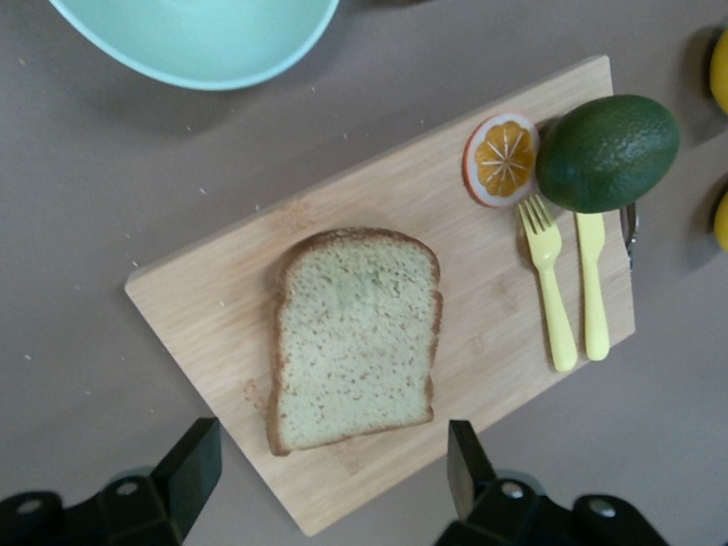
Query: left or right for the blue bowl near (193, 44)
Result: left
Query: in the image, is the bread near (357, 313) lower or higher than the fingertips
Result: higher
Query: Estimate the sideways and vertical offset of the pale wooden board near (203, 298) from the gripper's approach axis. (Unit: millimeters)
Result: left 79 mm, then up 37 mm
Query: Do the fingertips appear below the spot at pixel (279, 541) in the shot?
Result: no
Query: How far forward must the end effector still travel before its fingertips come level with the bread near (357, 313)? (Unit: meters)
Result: around 0.109 m
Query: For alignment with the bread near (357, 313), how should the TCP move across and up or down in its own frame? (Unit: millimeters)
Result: right 6 mm, then up 24 mm
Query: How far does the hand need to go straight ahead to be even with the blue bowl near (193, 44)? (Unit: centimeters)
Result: around 5.3 cm
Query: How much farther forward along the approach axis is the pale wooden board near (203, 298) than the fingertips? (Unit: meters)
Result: around 0.086 m
